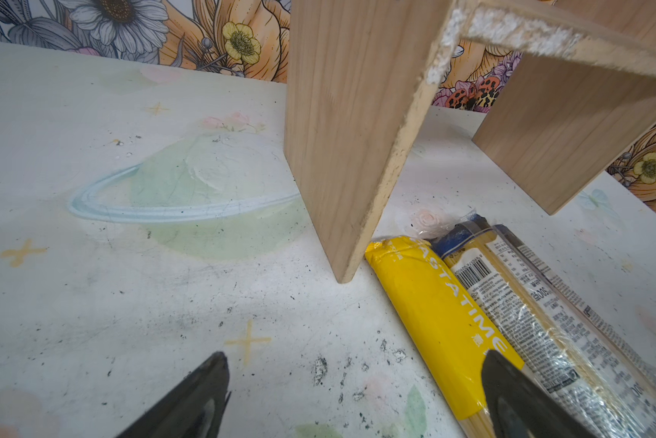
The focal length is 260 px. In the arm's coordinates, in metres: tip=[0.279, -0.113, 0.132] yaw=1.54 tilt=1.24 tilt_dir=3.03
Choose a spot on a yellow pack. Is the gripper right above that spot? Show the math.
Yellow pack: pixel (453, 333)
Where the gripper would land: (312, 426)
Offset right in the picture ≈ 0.109 m
Offset up in the picture ≈ 0.057 m
Picture right, in the arm's axes = (cos(yaw), sin(yaw)) = (cos(1.54), sin(1.54)) = (0.031, 1.000)
Picture up, in the arm's axes = (-sin(yaw), cos(yaw)) = (-1.000, 0.031)
Move = offset right × picture right + offset up × picture up = 0.109 × (0.031, 1.000) + 0.057 × (-1.000, 0.031) = (-0.054, 0.111) m
New position = tip + move = (0.279, -0.113) + (-0.054, 0.111) = (0.225, -0.002) m
Distance to move = √((-0.054)² + 0.111²) = 0.123 m
Lined up (within 0.02 m)? 0.123 ≥ 0.02, so no
